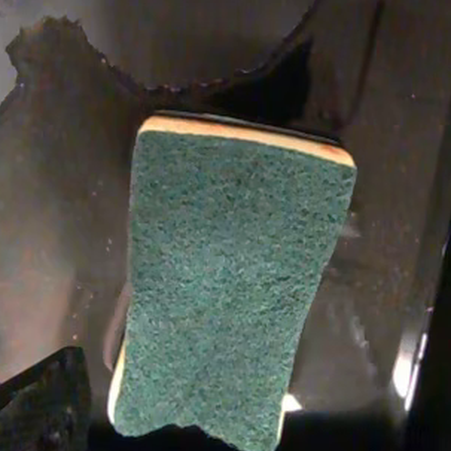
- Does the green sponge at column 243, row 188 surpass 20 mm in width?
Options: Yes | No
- Yes
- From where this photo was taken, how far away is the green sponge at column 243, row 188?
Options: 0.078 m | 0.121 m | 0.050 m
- 0.121 m
